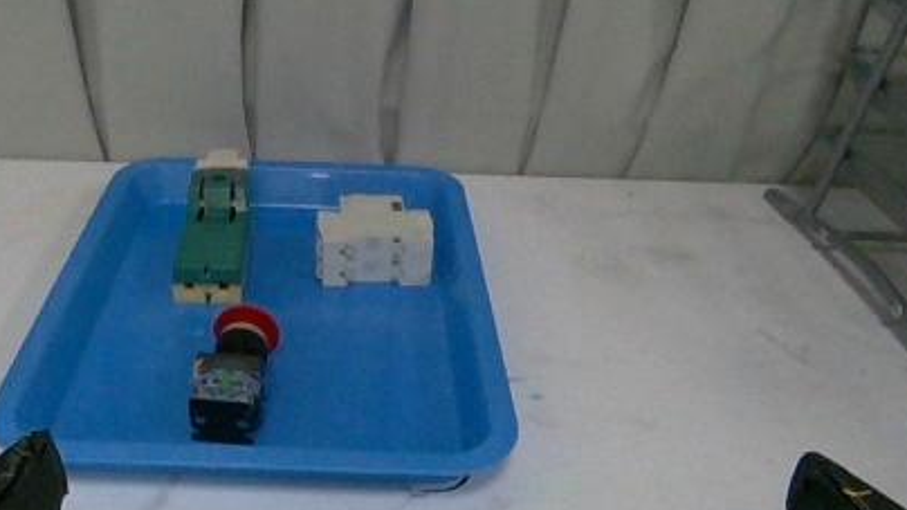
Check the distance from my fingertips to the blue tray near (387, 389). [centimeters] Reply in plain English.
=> Distance from the claw tips to the blue tray near (387, 389) is estimated at 41.5 centimeters.
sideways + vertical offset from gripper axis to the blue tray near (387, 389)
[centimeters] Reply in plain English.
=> The alignment correction needed for the blue tray near (387, 389) in the gripper frame is 2.5 centimeters to the right and 25.3 centimeters down.
